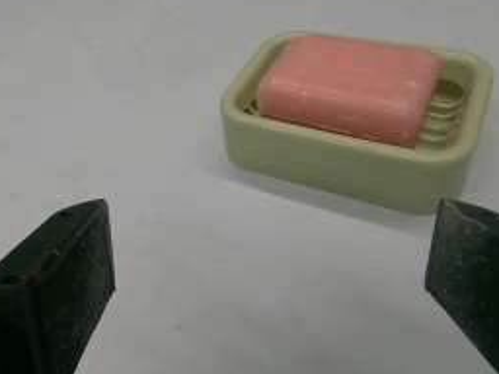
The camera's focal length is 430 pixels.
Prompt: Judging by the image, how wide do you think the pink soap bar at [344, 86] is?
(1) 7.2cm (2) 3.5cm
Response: (1)

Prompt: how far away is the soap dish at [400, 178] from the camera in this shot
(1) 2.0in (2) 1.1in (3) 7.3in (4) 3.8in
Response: (3)

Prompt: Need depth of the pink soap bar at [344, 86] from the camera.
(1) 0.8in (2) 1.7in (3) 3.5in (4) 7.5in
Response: (4)

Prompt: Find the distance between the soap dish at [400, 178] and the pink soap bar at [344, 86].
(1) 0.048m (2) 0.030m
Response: (1)

